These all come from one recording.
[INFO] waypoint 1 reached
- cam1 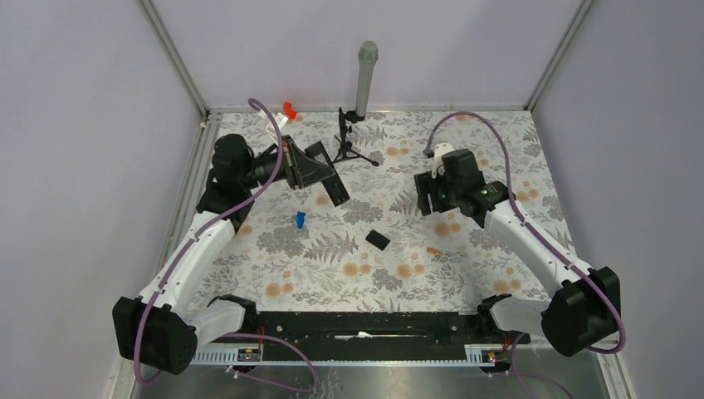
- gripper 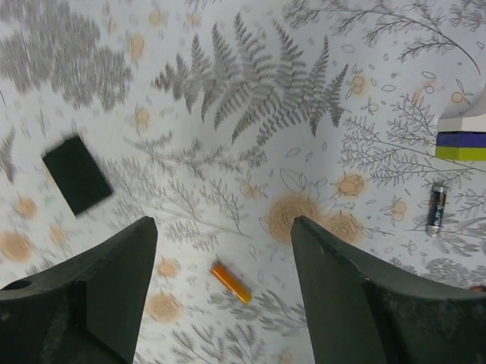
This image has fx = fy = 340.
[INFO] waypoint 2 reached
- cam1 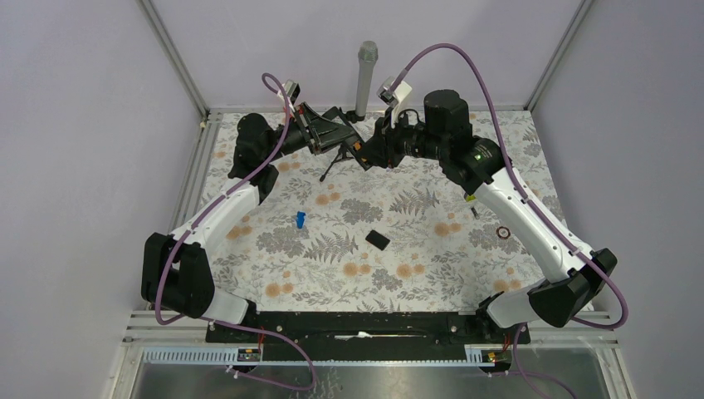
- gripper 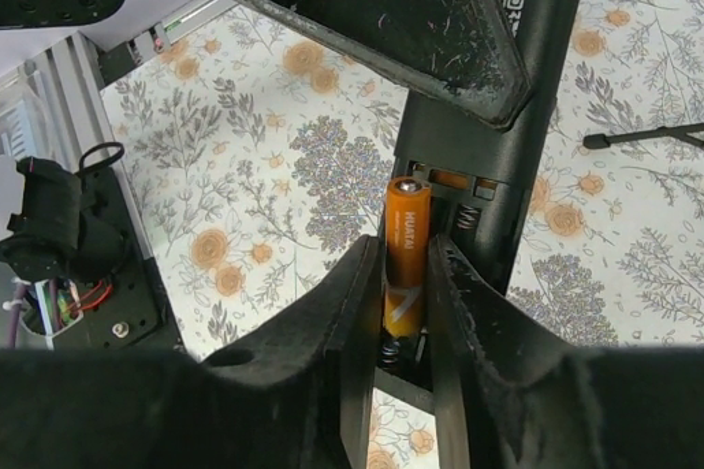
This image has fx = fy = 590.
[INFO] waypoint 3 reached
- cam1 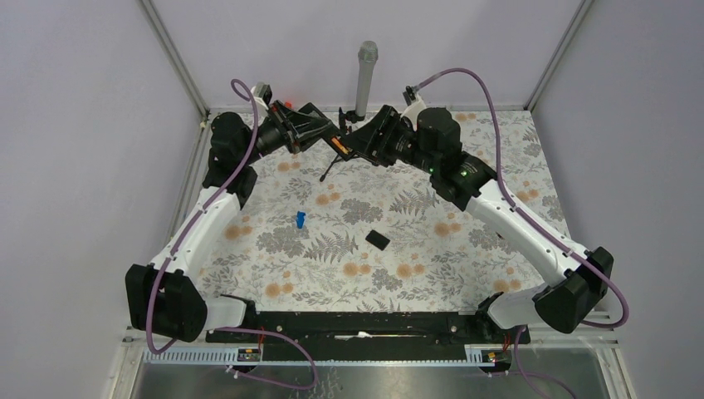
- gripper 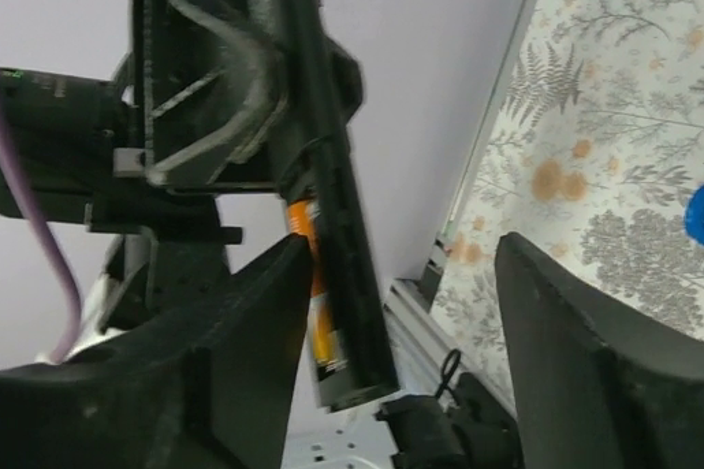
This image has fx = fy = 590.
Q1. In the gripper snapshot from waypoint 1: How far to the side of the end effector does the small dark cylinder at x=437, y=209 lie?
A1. 17.1 cm to the right

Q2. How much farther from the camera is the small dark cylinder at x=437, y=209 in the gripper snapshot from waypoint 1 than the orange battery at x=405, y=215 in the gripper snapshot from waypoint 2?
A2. 13.2 cm

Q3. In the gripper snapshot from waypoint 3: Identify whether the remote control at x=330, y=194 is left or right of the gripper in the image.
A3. left

